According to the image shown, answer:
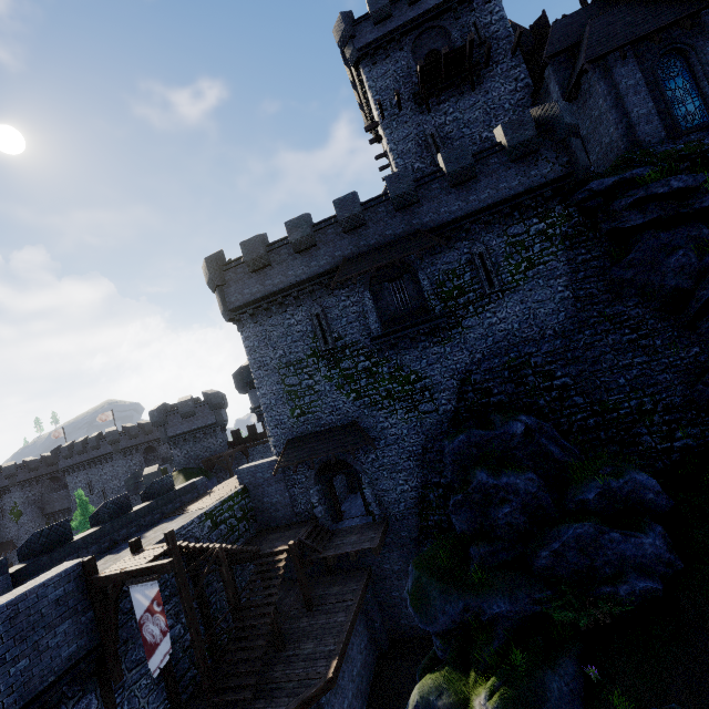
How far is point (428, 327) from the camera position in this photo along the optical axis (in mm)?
18531

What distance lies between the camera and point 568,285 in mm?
17266

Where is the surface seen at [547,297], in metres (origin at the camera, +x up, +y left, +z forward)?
(2.82, -9.54, 17.50)

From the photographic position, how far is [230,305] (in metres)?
21.5

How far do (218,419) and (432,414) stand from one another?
2639cm

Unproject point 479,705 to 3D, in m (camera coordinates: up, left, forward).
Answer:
(-11.15, -3.96, 11.27)

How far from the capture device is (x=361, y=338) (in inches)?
781

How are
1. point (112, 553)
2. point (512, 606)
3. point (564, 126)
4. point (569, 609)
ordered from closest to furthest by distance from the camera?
point (569, 609) < point (512, 606) < point (112, 553) < point (564, 126)

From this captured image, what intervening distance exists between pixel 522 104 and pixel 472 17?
7.10m

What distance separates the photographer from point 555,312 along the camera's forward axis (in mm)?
17406

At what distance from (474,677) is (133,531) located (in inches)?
640

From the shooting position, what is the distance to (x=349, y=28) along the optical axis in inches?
984

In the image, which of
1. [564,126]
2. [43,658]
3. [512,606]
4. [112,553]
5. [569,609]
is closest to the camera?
[43,658]

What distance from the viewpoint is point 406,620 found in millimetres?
19094

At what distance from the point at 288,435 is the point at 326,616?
353 inches

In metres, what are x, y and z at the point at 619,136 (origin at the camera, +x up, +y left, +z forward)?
(10.24, -12.48, 16.67)

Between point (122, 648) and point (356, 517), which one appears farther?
point (356, 517)

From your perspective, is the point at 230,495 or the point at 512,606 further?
the point at 230,495

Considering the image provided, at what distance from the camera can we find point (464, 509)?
50.4ft

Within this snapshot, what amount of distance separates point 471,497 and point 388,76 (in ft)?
91.1

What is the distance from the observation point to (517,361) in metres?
17.5

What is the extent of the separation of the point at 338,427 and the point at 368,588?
858 centimetres

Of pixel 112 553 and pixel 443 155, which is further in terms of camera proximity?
pixel 443 155
